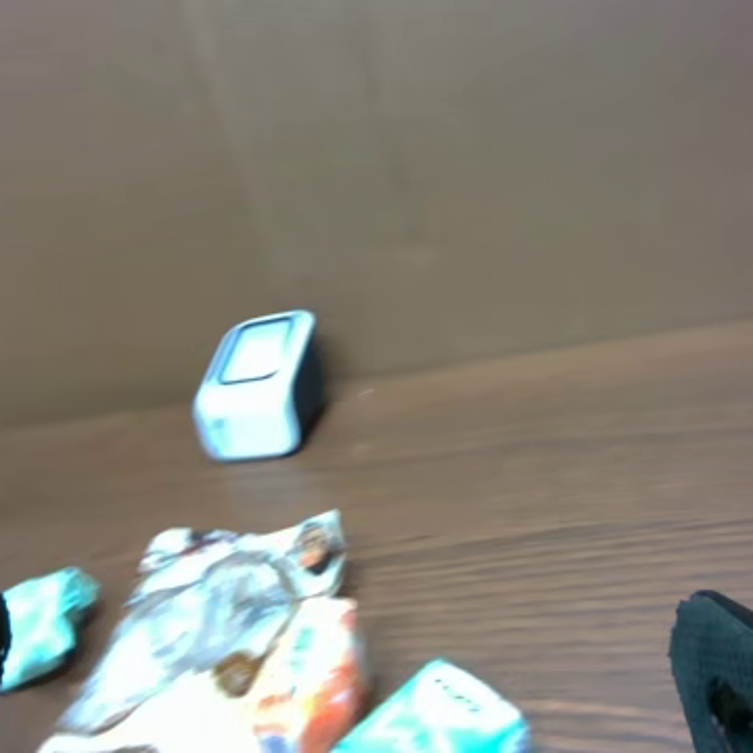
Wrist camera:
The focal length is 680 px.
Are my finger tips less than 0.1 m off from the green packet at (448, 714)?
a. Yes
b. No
b
